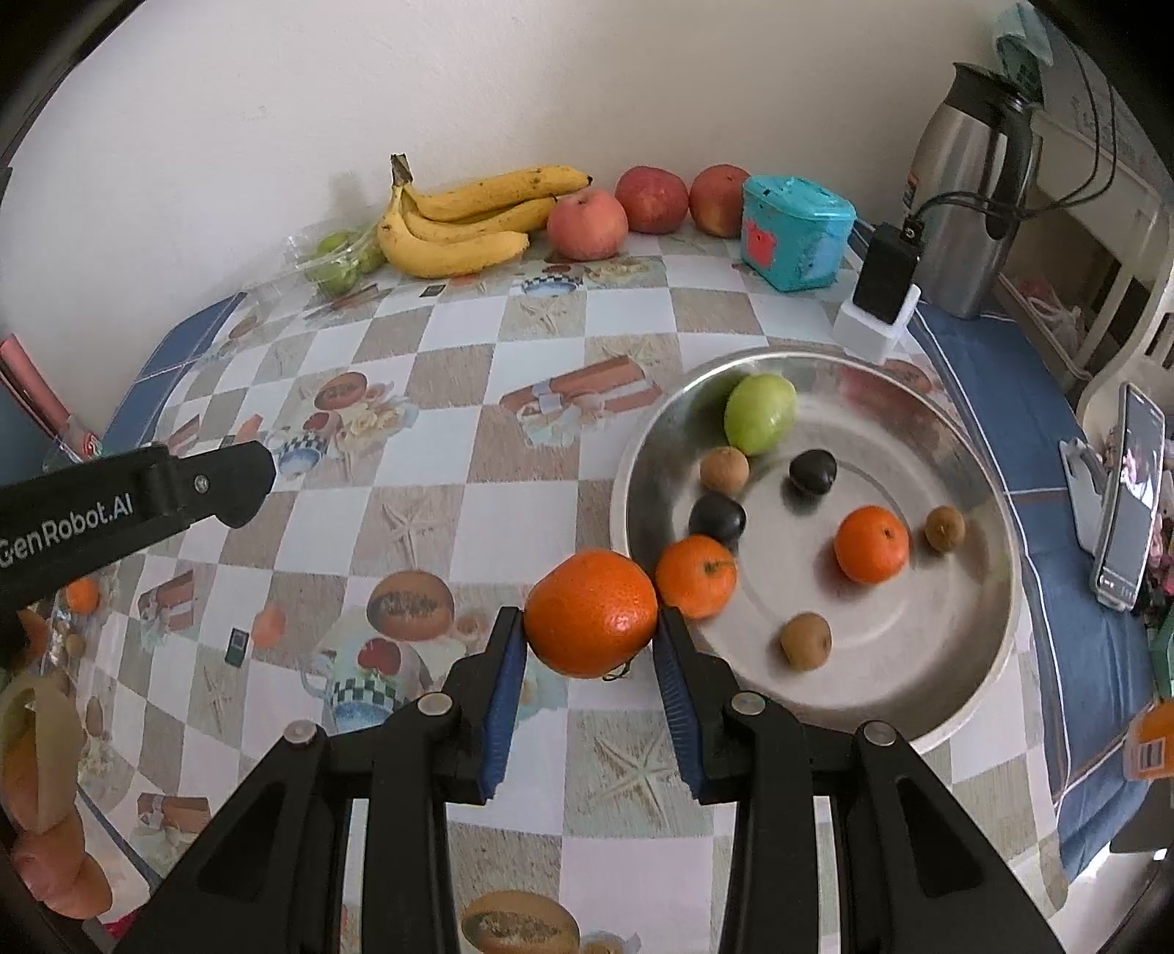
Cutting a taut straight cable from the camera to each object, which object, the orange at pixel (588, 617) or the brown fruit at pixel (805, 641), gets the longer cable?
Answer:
The brown fruit
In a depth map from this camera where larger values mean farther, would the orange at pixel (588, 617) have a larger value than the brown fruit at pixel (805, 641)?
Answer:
No
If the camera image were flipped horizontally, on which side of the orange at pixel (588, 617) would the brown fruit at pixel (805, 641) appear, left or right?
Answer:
Left
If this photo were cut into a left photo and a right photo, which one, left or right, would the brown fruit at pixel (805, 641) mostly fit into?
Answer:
Right
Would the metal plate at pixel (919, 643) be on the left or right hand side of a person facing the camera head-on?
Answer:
Left
